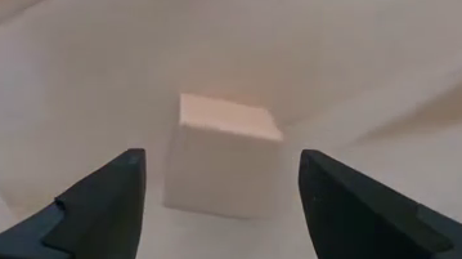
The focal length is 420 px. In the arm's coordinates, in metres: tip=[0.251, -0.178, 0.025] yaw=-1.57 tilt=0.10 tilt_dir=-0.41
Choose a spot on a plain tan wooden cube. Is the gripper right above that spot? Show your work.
Plain tan wooden cube: pixel (228, 138)
Where the gripper would land: (222, 143)
Error right in the picture: about 0.002 m
Error up in the picture: about 0.001 m
Picture right, in the arm's axes = (cos(yaw), sin(yaw)) = (cos(-1.57), sin(-1.57)) = (0.001, -1.000)
Picture up, in the arm's axes = (-sin(yaw), cos(yaw)) = (1.000, 0.001)
Move = error right * picture right + error up * picture up = 0.002 * (0.001, -1.000) + 0.001 * (1.000, 0.001) = (0.001, -0.002) m
Target = tip + move = (0.251, -0.178) + (0.001, -0.002) = (0.252, -0.180) m
Length of the move = sqrt(0.001^2 + (-0.002)^2) = 0.002 m
Lined up (within 0.02 m)? 0.002 < 0.02, so yes
